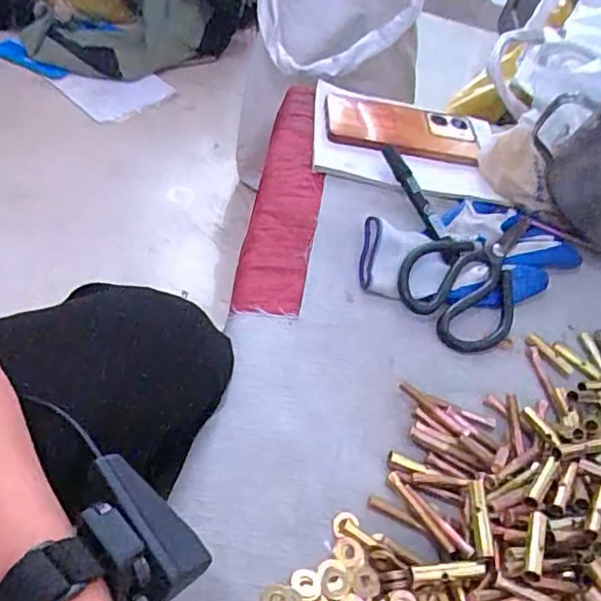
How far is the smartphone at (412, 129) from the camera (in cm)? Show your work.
Edge pixels: (325, 116), (478, 143)
Actual size across the view ≈ 16.3 cm
Size in pixels = sqrt((478 - 325)^2 + (143 - 116)^2) = 155 px
Focal length ≈ 580 px
Depth = focal length * actual size / size in pixels = 580 * 16.3 / 155 = 61.0 cm
